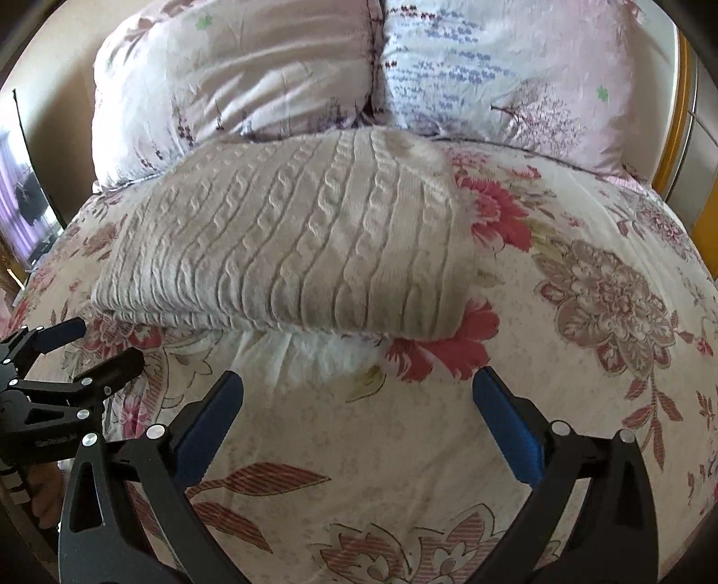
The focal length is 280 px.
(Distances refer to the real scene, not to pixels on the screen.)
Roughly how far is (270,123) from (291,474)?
34.0 cm

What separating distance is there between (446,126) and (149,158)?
0.43m

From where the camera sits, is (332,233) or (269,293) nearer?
(269,293)

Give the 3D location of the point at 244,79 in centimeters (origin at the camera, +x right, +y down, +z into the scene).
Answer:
(-13.7, -25.5, 23.9)

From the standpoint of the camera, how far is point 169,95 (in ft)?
0.74

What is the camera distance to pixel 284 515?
8.1 centimetres

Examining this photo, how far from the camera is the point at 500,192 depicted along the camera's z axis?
226mm

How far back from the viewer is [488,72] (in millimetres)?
221

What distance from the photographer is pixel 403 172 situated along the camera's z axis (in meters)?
0.15

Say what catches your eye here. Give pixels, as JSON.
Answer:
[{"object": "screen", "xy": [27, 198]}]

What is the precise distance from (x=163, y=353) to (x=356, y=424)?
4.81 inches

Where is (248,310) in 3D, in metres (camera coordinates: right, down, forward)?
(-0.045, 0.008, 0.108)

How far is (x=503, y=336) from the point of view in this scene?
0.13m

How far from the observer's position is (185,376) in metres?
0.12

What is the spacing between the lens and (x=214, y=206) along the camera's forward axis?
14.5 centimetres

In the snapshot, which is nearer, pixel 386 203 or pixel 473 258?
pixel 473 258

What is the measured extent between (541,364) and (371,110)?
354 mm

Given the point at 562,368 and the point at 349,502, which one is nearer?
the point at 349,502
